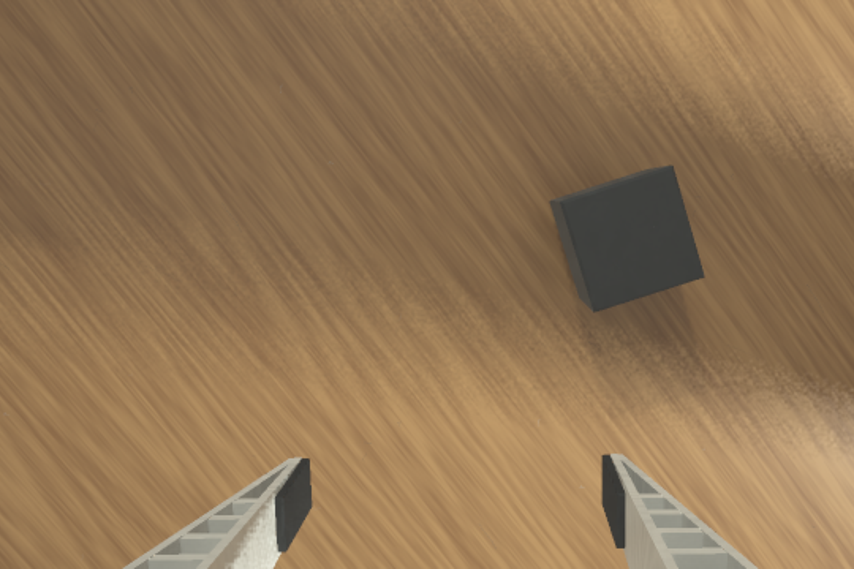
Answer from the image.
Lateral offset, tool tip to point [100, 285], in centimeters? 15.0 cm left.
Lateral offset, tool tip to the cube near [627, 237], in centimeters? 5.4 cm right.
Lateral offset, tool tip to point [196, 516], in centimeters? 11.7 cm left.
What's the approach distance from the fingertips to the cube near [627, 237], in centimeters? 9.6 cm.
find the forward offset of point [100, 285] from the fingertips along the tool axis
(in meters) 0.132 m.
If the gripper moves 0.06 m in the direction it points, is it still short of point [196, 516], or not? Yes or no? Yes.
